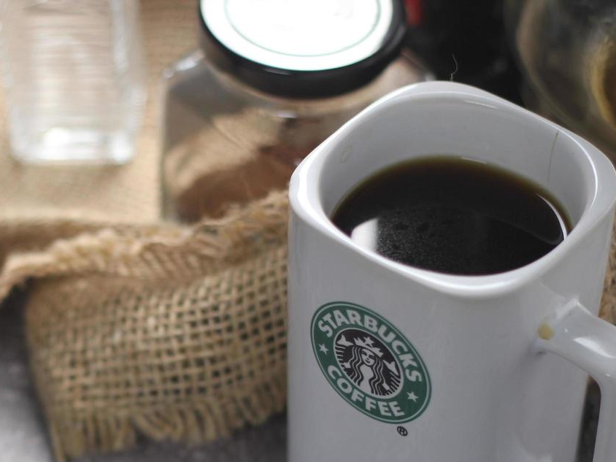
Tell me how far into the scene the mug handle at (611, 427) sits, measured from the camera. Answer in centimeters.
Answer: 47.9
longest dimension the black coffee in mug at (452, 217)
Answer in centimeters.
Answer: 6.1
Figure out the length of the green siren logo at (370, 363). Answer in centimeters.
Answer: 3.8
